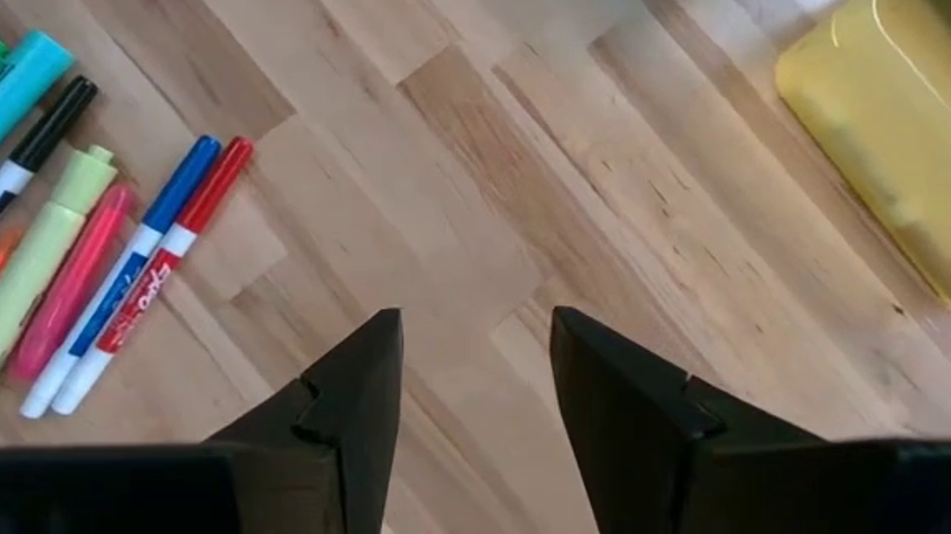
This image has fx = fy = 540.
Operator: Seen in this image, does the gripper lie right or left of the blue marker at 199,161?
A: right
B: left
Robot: A
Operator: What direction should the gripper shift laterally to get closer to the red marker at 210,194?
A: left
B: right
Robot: A
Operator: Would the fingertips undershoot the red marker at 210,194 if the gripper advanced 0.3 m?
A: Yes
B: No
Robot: B
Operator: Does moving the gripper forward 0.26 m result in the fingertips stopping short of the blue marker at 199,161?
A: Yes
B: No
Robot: B
